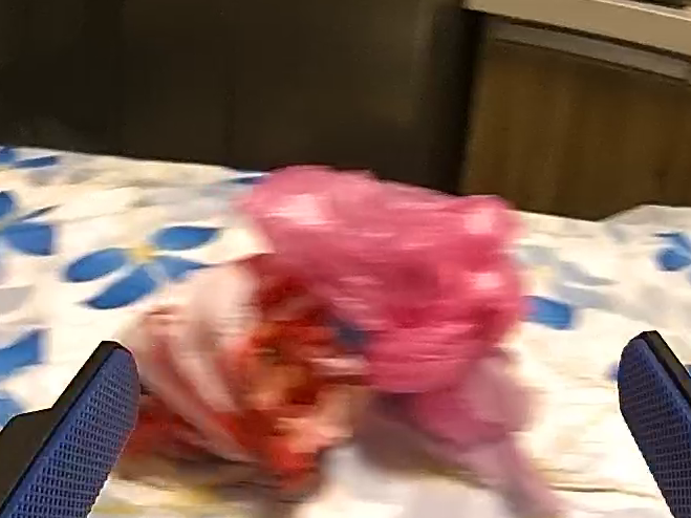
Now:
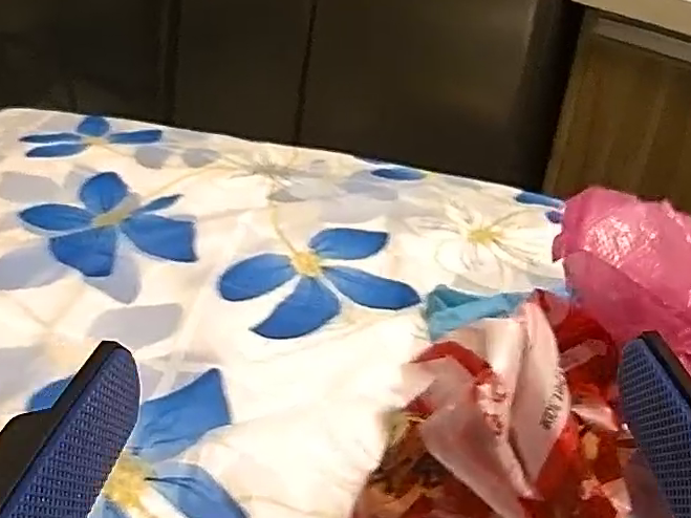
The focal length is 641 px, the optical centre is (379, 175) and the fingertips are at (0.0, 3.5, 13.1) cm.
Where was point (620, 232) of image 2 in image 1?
[306, 208]
